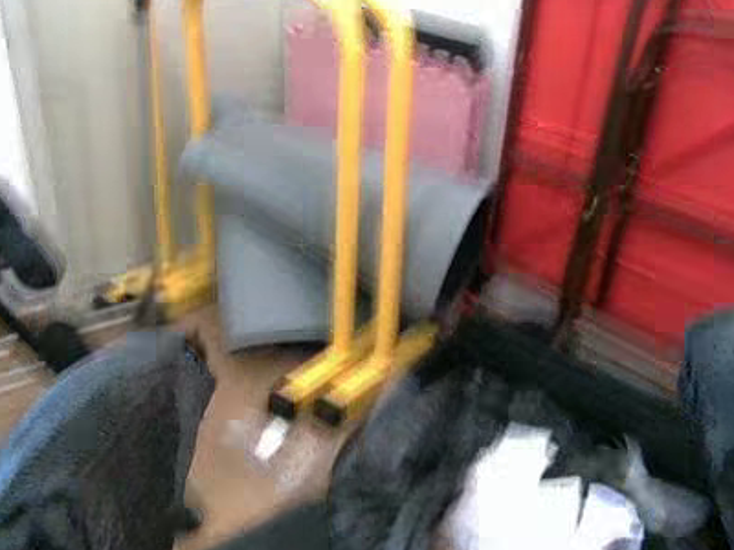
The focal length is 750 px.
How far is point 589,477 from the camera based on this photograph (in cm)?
96.4

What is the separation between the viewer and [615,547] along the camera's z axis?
2.820ft

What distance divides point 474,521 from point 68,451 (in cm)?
92.8

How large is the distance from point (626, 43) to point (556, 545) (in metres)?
0.70

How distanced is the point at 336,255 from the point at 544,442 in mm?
504

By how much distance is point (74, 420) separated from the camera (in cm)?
7.3

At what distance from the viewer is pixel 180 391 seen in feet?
0.31

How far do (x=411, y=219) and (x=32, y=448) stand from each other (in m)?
1.27

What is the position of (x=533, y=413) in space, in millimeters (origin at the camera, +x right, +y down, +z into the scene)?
(233, 194, 1056)

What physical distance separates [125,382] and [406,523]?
86.0 cm

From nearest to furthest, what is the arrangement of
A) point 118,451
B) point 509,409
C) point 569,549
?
point 118,451 < point 569,549 < point 509,409

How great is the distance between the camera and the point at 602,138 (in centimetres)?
114.9

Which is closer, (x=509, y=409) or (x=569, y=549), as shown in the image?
(x=569, y=549)

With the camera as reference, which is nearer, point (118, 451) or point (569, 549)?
point (118, 451)

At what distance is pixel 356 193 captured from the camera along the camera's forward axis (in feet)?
4.16

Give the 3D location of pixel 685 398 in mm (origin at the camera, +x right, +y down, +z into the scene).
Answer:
(42, 16, 99)

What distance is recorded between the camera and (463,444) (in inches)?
40.92

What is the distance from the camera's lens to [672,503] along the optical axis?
0.94m

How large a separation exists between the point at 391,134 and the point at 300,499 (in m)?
0.60

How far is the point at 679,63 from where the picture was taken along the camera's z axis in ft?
3.55

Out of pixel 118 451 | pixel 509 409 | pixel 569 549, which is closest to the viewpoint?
pixel 118 451

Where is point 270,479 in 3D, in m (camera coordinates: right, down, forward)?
(-0.157, 0.331, 1.216)
